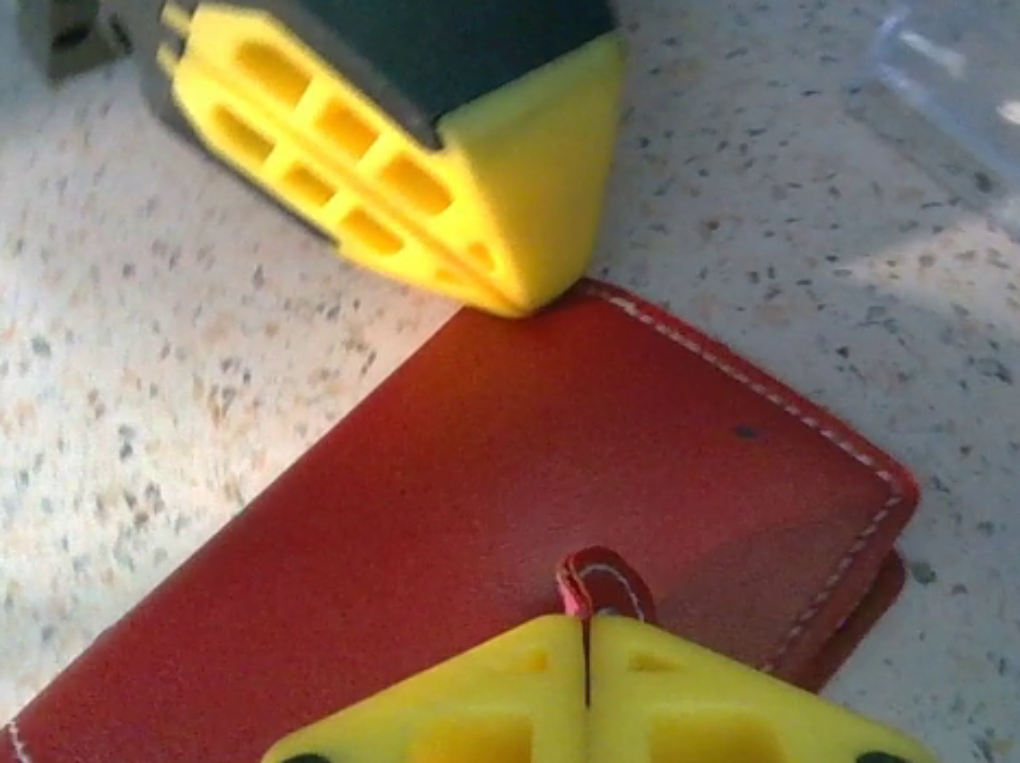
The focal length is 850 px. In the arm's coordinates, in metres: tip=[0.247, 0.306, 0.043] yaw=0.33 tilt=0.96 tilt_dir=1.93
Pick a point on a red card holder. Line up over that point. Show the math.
Red card holder: at (590, 422)
Where the gripper would land: (601, 699)
Error right in the image ≈ 0.000 m
Error up in the image ≈ 0.038 m
Image right, in the arm's axes = (cos(yaw), sin(yaw)) = (cos(0.33), sin(0.33)) = (0.946, 0.324)
Image up, in the arm's axes = (-sin(yaw), cos(yaw)) = (-0.324, 0.946)
Move = error right × image right + error up × image up = 0.000 × (0.946, 0.324) + 0.038 × (-0.324, 0.946) = (-0.012, 0.036) m
New position = tip + move = (0.247, 0.306) + (-0.012, 0.036) = (0.235, 0.342) m
Length of the move = √((-0.012)² + 0.036²) = 0.038 m
Lined up to begin with (within 0.02 m)? 0.038 ≥ 0.02, so no
